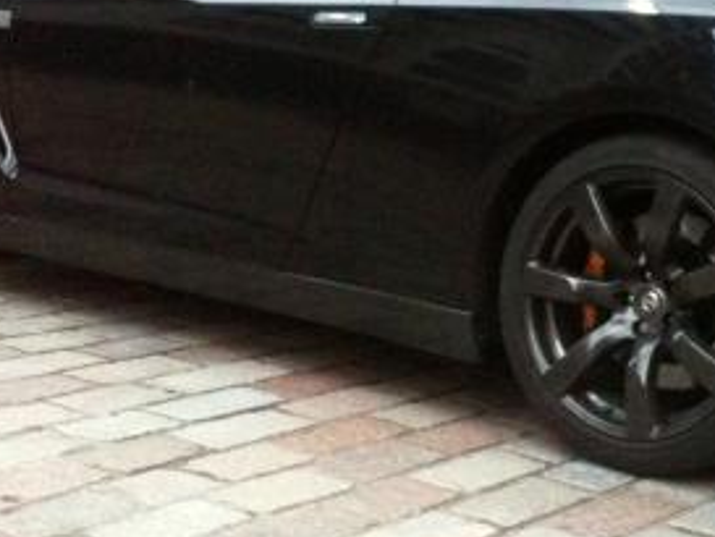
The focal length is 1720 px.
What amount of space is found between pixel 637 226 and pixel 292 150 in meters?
0.98

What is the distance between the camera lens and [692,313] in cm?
362

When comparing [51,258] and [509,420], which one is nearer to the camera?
[509,420]

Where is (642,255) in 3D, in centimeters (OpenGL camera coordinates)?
(62, 3, -369)

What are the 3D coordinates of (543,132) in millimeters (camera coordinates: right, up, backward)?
(413, 302, -3800)

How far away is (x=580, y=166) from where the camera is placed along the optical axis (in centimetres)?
374

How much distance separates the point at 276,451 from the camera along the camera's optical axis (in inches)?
152

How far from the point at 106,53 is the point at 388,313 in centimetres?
118

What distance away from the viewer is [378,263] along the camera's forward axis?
163 inches

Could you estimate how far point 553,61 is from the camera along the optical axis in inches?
148

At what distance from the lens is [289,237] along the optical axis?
431 cm

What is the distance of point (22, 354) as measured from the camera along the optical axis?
15.1 ft

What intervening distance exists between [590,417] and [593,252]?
365mm

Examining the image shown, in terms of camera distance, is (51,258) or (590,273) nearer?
(590,273)

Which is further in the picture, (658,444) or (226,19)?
(226,19)

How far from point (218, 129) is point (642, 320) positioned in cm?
131

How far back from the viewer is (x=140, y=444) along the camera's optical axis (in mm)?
3884

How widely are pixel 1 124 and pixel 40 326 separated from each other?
59 centimetres

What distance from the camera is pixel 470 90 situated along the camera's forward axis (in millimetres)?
3917

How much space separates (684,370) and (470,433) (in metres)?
0.62

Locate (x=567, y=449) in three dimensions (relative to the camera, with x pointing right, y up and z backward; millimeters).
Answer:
(482, -416, -3966)
